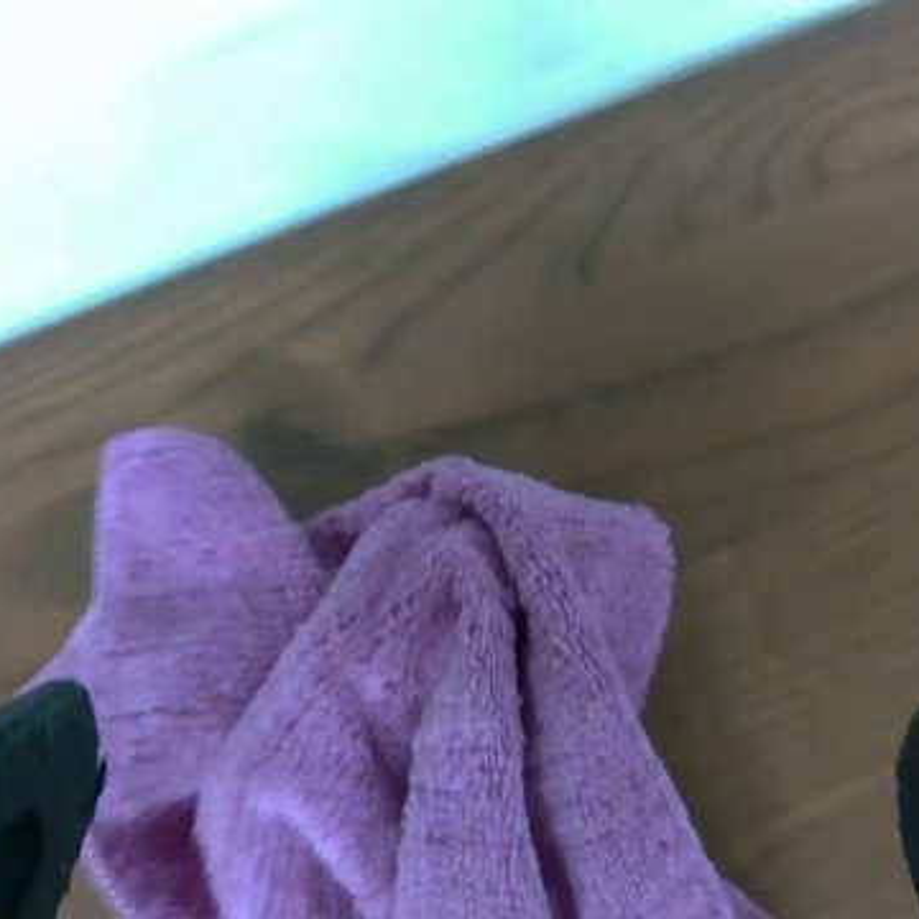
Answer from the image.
would 0.2 m of forward travel leave the gripper short of the cloth at (363,672)

No

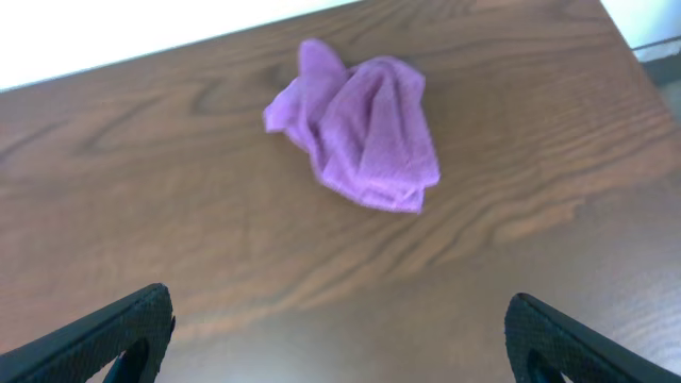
would 0.1 m of forward travel leave the gripper short of the cloth at (346,112)

Yes

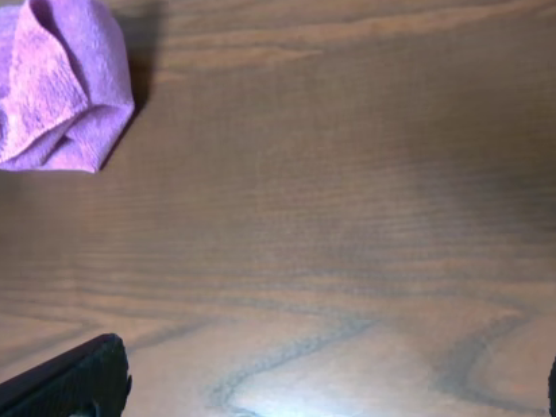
would 0.5 m of forward travel leave the gripper short of the cloth at (34,107)

No

